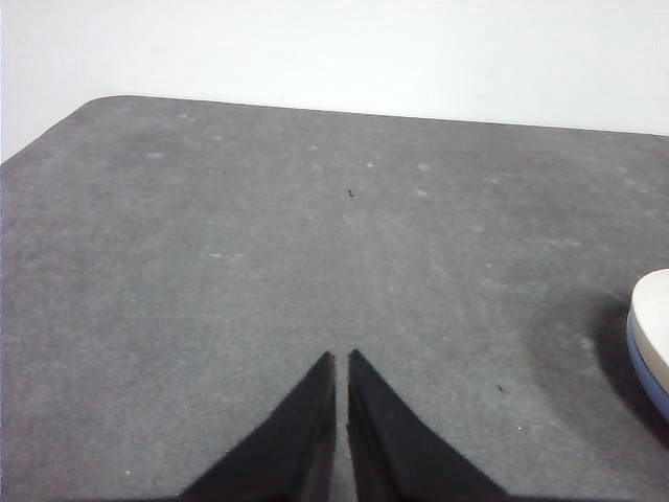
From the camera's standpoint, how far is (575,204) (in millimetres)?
513

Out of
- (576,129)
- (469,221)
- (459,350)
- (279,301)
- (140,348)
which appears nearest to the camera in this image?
(140,348)

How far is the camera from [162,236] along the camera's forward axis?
0.385 meters

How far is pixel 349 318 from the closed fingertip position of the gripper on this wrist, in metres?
0.199

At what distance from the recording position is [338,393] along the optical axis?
0.266 meters

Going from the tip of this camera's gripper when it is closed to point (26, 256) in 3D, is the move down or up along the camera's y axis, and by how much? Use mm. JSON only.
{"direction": "up", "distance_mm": 26}

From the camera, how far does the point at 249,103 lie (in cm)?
70.6

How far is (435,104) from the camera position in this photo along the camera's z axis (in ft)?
2.380

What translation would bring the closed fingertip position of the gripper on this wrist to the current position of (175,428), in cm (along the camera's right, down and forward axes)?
(-8.5, 5.9, 11.7)

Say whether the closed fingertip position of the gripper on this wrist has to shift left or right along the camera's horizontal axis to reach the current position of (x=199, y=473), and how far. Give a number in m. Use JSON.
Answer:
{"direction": "left", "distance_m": 0.067}

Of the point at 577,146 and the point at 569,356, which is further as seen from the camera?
the point at 577,146

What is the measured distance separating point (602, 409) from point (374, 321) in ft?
0.470

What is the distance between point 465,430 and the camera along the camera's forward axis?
10.01 inches

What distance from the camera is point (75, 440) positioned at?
0.229 meters

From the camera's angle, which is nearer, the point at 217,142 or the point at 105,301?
the point at 105,301

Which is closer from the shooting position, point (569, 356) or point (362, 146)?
point (569, 356)

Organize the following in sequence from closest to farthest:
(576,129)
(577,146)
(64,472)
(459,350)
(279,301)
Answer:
(64,472) → (459,350) → (279,301) → (577,146) → (576,129)

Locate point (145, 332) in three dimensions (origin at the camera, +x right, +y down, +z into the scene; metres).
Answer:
(-0.121, 0.050, 0.294)

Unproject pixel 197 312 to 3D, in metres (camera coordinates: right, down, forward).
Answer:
(-0.096, 0.040, 0.314)

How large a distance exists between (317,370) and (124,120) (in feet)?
1.933

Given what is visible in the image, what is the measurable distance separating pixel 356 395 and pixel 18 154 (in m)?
0.536

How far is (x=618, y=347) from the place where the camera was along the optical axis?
32.3 centimetres

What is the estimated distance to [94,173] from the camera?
1.547 feet

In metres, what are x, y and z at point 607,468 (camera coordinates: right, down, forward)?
(0.135, 0.111, 0.243)

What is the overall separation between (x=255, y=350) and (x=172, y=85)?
527mm

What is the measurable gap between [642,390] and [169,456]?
0.893 feet

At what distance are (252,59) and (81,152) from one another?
27.6 centimetres
